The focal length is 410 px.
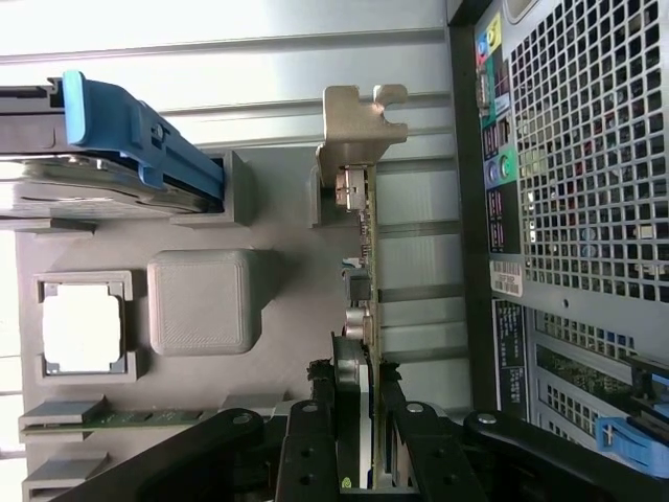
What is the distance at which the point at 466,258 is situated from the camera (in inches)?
9.47

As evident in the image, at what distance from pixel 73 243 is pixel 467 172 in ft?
0.778

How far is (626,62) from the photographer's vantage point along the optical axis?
126mm

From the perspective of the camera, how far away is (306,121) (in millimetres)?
254

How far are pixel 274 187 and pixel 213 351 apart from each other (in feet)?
0.506

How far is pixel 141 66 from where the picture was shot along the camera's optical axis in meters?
0.251

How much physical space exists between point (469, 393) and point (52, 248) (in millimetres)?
270

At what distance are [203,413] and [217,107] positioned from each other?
0.185m

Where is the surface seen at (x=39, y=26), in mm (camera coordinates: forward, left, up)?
(250, 180, 141)

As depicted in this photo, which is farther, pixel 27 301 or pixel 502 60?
pixel 27 301

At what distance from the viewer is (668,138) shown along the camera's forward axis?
11.4 cm

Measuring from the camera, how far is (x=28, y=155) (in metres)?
0.099

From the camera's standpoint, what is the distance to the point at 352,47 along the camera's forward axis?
25.2 centimetres

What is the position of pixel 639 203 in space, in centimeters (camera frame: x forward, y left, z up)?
(12.6, -9.5, 1.6)

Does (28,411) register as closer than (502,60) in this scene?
No

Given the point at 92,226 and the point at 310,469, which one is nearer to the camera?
the point at 310,469

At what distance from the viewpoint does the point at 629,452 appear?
0.129m
